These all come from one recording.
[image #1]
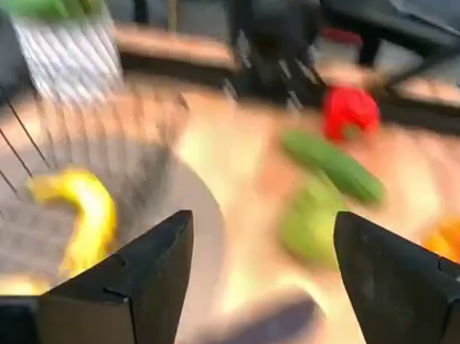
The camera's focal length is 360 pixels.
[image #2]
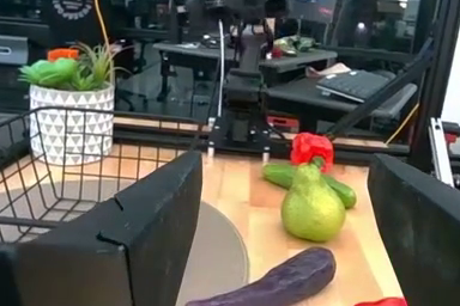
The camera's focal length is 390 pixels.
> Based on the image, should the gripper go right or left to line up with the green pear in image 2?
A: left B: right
B: right
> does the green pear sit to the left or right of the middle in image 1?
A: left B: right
B: right
